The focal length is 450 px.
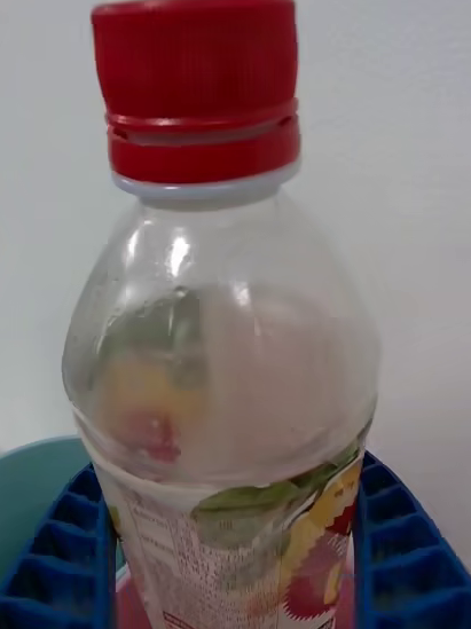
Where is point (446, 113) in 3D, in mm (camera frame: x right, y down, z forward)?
(97, -92, 207)

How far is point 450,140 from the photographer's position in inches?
8.27

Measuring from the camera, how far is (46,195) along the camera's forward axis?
0.381 meters

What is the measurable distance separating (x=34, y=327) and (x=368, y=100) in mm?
394

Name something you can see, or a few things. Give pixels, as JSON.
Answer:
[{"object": "red cap", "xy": [196, 84]}]

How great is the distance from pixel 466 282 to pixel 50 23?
1.054 feet

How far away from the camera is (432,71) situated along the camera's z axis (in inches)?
8.03

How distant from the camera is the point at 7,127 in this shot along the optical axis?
0.387 meters

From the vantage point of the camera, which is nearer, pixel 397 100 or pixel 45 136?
pixel 397 100

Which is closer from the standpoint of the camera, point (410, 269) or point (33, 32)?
point (410, 269)

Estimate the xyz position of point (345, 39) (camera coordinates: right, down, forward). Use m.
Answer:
(0.054, -0.134, 0.219)

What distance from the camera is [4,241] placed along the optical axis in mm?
457

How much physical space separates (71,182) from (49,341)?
18.2cm

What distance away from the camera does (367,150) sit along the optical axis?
232mm

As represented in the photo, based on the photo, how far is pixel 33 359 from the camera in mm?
500

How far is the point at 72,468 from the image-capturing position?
376mm

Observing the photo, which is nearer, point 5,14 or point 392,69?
point 392,69

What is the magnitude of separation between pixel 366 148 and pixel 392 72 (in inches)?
1.39
